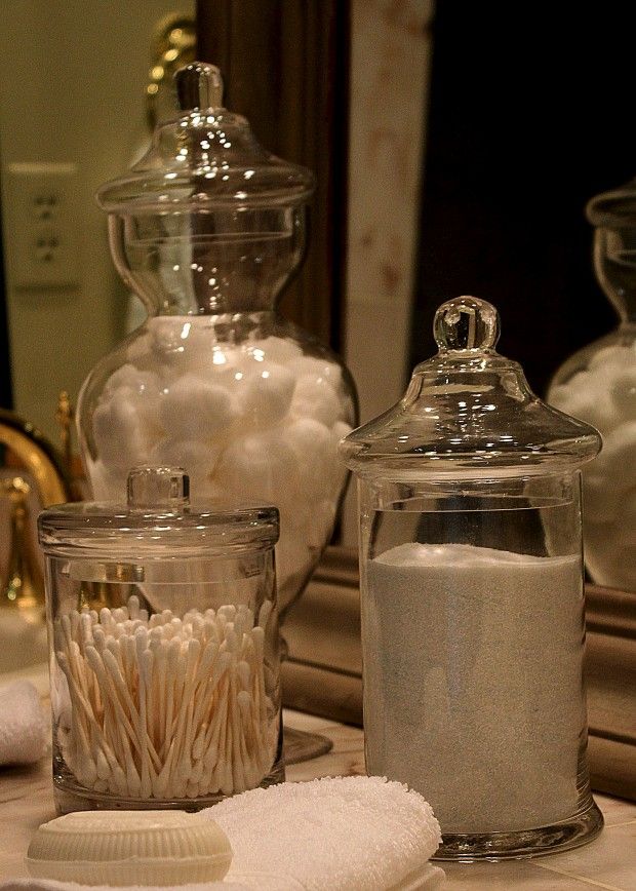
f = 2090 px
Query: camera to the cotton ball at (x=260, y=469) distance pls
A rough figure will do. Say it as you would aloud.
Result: Ninety-five centimetres
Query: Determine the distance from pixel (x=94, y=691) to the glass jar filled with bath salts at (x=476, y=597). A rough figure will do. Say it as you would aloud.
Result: Seventeen centimetres
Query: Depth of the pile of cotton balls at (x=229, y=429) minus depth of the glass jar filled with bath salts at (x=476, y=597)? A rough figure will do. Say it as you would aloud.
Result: Fourteen centimetres
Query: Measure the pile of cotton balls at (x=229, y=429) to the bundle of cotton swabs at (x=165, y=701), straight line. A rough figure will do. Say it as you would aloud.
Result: Fifteen centimetres
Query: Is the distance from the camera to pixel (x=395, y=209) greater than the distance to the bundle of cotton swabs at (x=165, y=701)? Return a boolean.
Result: True
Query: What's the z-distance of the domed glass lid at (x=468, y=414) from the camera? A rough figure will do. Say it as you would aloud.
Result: Eighty-three centimetres
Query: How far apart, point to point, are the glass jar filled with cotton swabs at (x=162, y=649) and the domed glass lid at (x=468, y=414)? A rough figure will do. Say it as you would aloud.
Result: Sixteen centimetres
